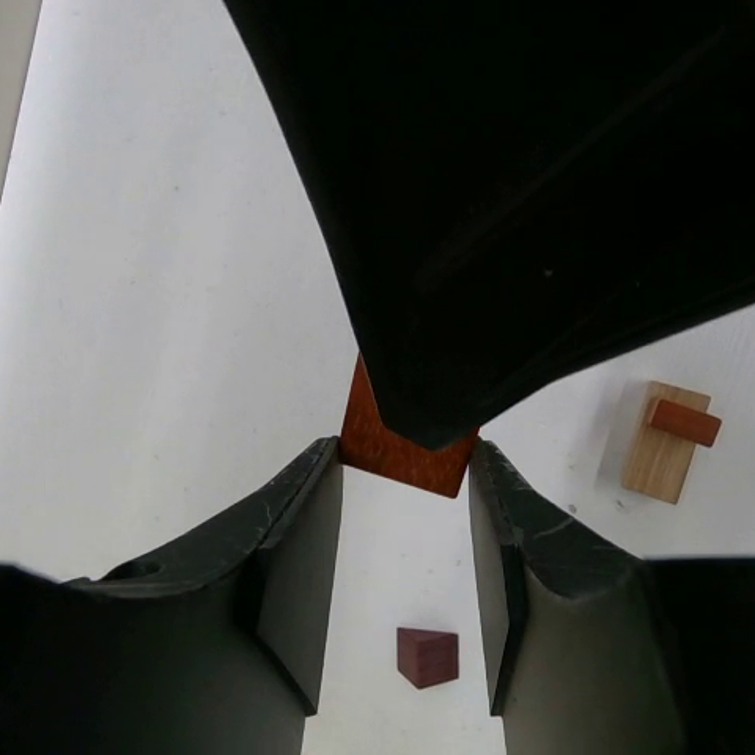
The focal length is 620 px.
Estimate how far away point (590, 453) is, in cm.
35.9
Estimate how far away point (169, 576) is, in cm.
7.1
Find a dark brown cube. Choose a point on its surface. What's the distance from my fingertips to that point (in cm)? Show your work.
Where the fingertips would meet: pixel (403, 453), depth ≈ 14.9 cm
Dark brown cube: pixel (428, 653), depth ≈ 37.6 cm
Ahead = object depth - fingertip depth = 37.6 - 14.9 = 22.7 cm
Right of the fingertips ≈ 0.6 cm
Down from the fingertips ≈ 14.8 cm
Distance = √(ahead² + right² + down²) = √(22.7² + 0.6² + 14.8²) = 27.1 cm
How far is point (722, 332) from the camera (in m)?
0.337
